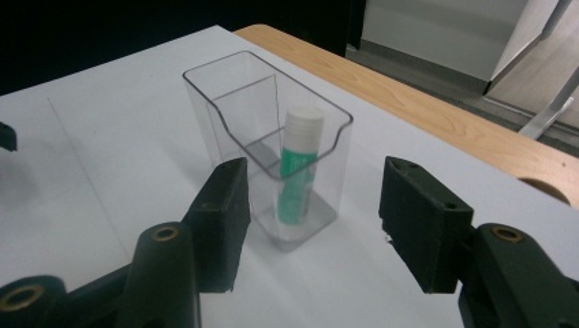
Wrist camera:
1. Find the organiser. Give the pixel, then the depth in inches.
(265, 129), 10 inches
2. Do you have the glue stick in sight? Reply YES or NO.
YES
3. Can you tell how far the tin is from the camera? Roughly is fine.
This photo doesn't show any tin.
